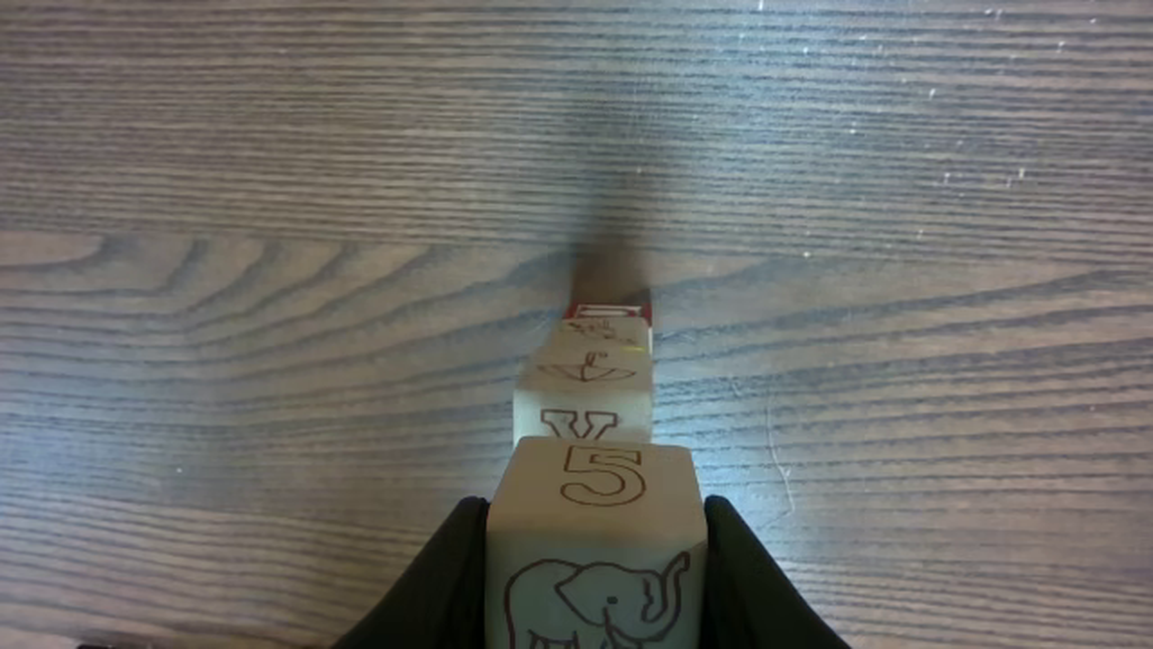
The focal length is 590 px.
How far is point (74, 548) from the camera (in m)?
0.27
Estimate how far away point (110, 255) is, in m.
0.23
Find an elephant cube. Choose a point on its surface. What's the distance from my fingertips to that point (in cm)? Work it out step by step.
Where the fingertips would meet: pixel (573, 532), depth ≈ 9.5 cm
Elephant cube: pixel (599, 530), depth ≈ 8.0 cm
Forward = object depth - fingertip depth = 8.0 - 9.5 = -1.5 cm
Right of the fingertips ≈ 0.4 cm
Down from the fingertips ≈ -0.6 cm
Distance = √(forward² + right² + down²) = √((-1.5)² + 0.4² + (-0.6)²) = 1.7 cm
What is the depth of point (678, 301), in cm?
20.8
